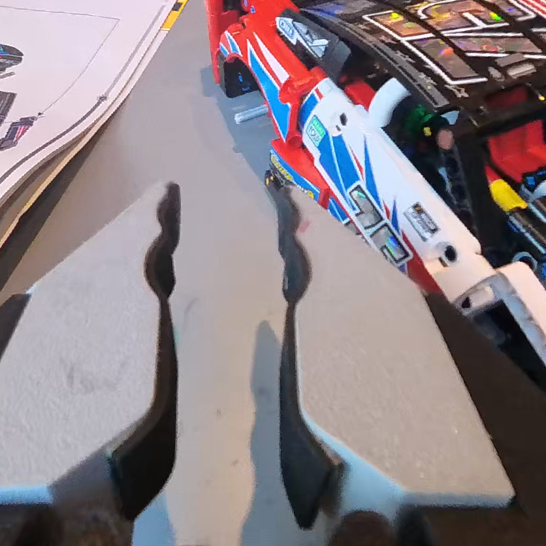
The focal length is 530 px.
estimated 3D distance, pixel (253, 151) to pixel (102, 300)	16.5 cm
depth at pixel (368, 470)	6.9 cm
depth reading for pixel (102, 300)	9.0 cm
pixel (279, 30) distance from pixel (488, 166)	10.1 cm
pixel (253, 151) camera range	24.2 cm
